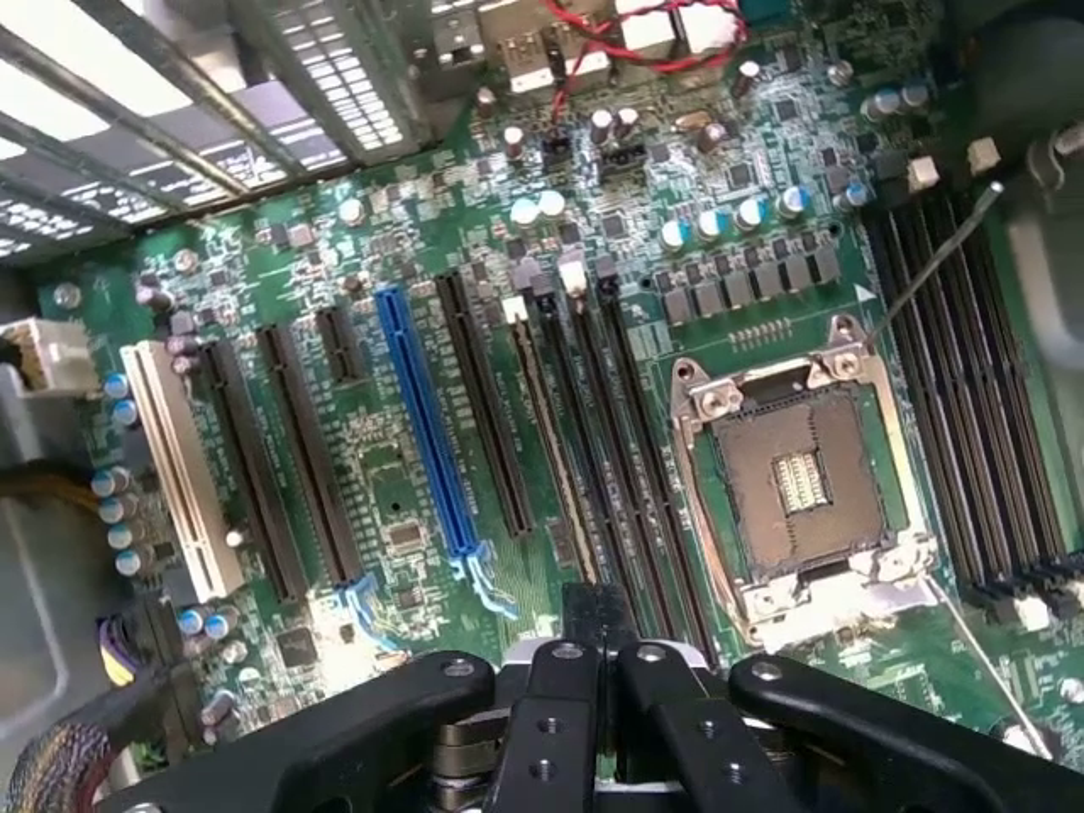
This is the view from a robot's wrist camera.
How far is it from the open processor socket located at [803, 468] over to the ram located at [554, 444]?
3.3 inches
I'm curious how wide the open processor socket located at [803, 468] is.
3.0 inches
Checking: how far is the blue socket located at [424, 424] from my camera right now?
8.4 inches
